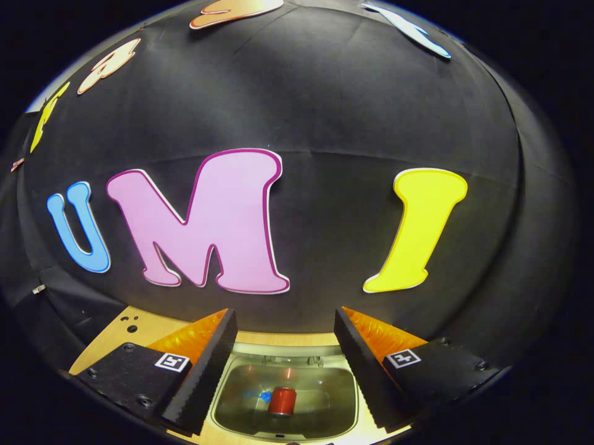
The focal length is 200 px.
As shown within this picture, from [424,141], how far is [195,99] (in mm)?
349

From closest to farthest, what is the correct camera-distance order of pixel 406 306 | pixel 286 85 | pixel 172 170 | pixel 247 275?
1. pixel 286 85
2. pixel 172 170
3. pixel 247 275
4. pixel 406 306

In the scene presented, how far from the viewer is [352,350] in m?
0.09

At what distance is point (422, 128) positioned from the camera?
23.0 cm

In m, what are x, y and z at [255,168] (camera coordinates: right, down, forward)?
(-0.055, -0.084, 0.259)

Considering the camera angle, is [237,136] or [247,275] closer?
[237,136]

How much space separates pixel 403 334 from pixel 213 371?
4.28 inches

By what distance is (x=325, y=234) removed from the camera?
309mm

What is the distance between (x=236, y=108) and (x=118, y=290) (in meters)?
0.71

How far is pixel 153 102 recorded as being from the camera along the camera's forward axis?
196 millimetres

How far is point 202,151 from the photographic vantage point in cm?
24.4

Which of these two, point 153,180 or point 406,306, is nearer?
point 153,180

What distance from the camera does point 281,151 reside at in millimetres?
252

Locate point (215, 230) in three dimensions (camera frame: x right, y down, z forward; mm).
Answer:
(-129, 15, 299)

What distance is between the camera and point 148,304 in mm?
469

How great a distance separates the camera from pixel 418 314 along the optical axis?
0.45m

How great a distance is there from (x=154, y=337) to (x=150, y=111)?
0.78m
